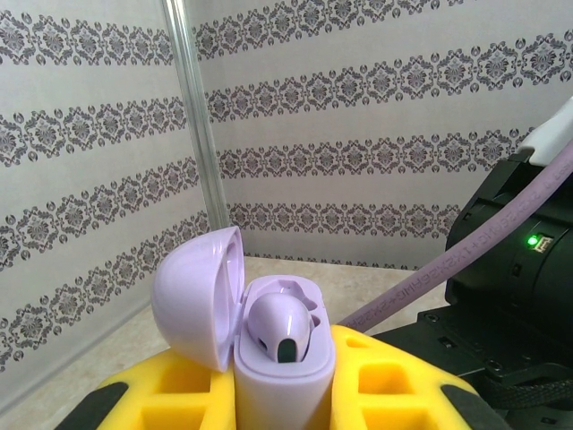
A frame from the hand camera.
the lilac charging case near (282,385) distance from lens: 6 cm
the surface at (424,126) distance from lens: 63 cm
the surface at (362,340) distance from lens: 8 cm
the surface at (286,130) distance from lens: 74 cm
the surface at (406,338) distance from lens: 16 cm
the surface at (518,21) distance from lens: 52 cm
